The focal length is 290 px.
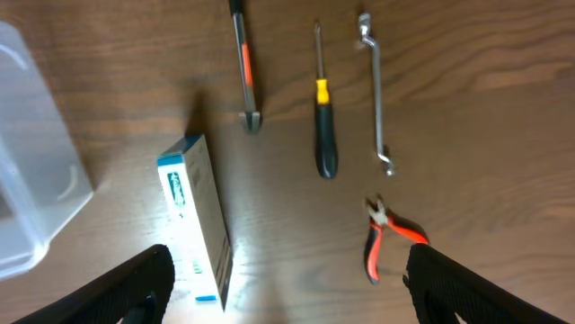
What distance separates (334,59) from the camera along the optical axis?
282 mm

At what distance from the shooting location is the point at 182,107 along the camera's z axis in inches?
10.84

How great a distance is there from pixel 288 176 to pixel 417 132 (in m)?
0.147

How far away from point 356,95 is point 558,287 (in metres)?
0.414

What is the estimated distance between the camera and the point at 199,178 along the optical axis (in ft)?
0.807

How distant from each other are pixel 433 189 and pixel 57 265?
418mm

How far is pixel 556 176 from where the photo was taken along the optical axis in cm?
35.7

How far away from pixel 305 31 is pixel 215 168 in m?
0.159

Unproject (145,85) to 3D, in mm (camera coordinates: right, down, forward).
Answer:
(-127, -68, 266)

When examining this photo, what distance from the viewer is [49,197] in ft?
0.922

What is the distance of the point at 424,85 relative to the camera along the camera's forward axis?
30.2 centimetres

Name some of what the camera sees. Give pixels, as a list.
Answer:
- orange band (246, 64)

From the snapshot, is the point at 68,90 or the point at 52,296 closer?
the point at 68,90

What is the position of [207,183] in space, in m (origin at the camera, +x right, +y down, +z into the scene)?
(-0.072, 0.021, 0.271)

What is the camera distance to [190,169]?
224 mm

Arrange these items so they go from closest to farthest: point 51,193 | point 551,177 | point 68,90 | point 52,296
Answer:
point 68,90 < point 51,193 < point 52,296 < point 551,177

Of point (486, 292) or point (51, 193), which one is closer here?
point (486, 292)

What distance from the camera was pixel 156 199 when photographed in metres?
0.296
